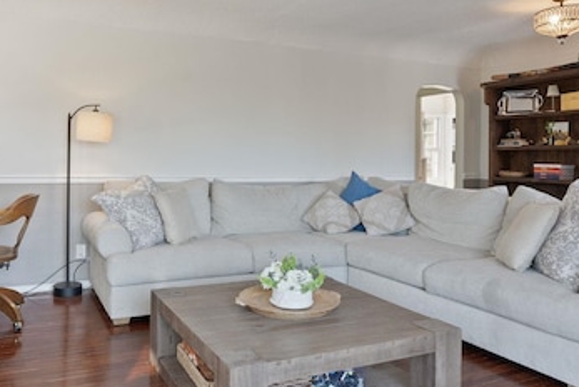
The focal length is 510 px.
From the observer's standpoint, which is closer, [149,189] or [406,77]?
[149,189]

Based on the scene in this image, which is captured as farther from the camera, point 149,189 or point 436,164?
point 436,164

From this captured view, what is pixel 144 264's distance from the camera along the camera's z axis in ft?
10.9

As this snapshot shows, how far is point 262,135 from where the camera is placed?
5.02 m

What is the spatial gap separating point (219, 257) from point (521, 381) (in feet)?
6.15

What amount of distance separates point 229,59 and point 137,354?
2.92 meters

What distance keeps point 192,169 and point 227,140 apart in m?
0.44

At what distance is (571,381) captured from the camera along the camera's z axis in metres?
2.61

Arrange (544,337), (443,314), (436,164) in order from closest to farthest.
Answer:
(544,337), (443,314), (436,164)

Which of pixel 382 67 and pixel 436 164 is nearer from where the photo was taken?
pixel 382 67

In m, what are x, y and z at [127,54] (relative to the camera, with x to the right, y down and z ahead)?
(-1.43, -1.23, 4.27)

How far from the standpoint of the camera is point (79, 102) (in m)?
4.10

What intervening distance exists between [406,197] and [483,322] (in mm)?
1620

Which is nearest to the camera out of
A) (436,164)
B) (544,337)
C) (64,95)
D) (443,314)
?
(544,337)

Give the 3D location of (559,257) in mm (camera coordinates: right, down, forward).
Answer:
(1367, 316, 2850)

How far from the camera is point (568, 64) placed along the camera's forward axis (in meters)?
5.10

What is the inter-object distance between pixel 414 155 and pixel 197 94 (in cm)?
266

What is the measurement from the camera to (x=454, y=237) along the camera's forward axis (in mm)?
3910

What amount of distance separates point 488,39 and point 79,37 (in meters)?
4.05

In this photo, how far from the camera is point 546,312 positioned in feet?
8.74

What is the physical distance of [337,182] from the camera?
481cm

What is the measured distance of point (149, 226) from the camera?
3.51m

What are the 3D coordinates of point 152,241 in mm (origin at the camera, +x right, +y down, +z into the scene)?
(-960, 325, 3495)
